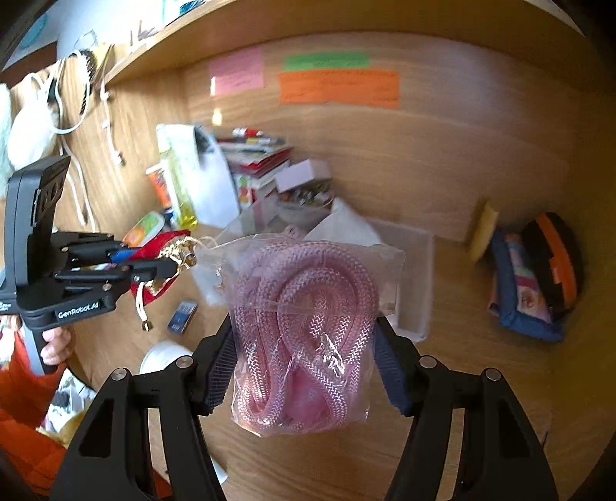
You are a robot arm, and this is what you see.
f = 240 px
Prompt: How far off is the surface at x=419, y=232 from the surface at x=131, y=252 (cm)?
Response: 32.1

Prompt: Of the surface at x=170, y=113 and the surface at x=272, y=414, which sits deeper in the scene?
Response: surface at x=170, y=113

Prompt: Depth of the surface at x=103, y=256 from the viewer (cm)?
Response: 16.4

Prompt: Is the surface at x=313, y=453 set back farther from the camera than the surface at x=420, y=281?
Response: no

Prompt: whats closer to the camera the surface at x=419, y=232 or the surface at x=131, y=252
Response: surface at x=131, y=252

